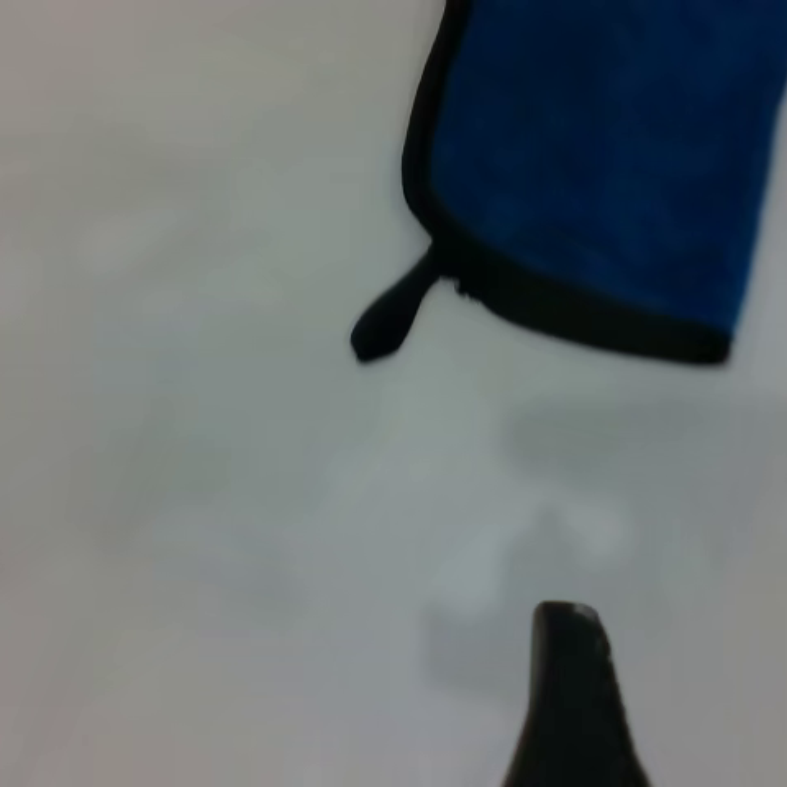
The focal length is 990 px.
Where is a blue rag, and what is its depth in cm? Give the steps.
Pixel: (614, 163)
Edge pixels: (402, 179), (766, 182)
Size in the image = √((766 − 402)² + (182 − 179)²) = 364 px
Real size ≈ 11.5 cm
Depth = focal length × real size / size in the image = 990 × 11.5 / 364 = 31.3 cm
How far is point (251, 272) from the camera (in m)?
0.328
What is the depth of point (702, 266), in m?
0.314
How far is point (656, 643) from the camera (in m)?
0.311
